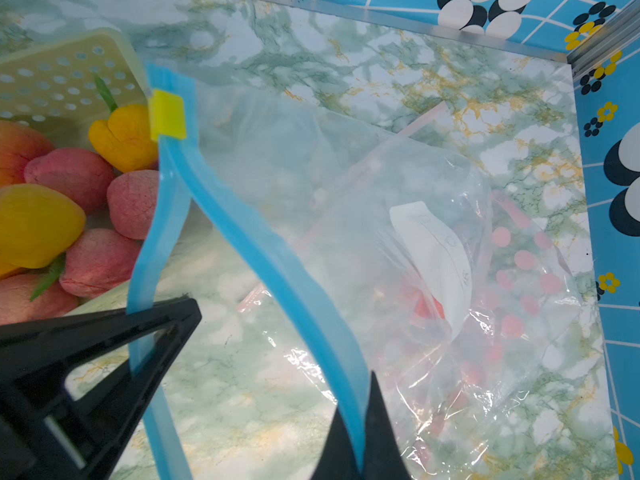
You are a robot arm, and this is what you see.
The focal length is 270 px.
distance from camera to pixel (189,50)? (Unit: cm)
Depth: 36.8cm.
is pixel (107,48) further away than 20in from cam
Nope.
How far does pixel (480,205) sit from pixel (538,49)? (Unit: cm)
I get 34.3cm.
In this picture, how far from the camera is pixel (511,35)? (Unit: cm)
About 44.2cm.
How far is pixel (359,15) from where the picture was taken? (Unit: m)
Maybe 0.413m.
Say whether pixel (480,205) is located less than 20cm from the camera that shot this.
Nope.
